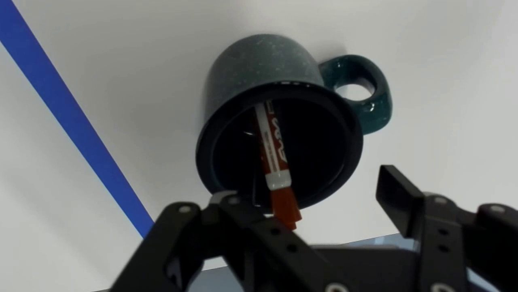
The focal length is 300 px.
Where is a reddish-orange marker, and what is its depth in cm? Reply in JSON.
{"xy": [277, 162], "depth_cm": 19.4}
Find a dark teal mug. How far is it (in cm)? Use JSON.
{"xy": [263, 61], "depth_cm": 17.8}
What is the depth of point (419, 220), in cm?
11.5
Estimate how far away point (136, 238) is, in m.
0.353
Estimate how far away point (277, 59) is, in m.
0.179
